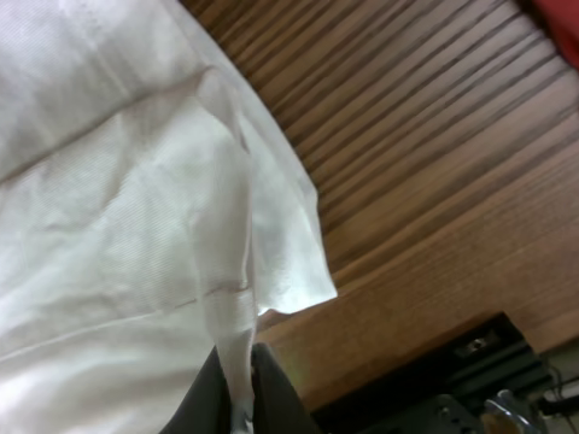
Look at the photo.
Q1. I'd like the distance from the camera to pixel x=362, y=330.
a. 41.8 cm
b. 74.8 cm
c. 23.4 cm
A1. c

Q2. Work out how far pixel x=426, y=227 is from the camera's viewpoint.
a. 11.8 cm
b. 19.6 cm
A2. b

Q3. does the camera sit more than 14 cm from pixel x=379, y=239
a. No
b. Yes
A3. b

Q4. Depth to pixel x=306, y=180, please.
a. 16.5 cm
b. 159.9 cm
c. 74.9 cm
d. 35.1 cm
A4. a

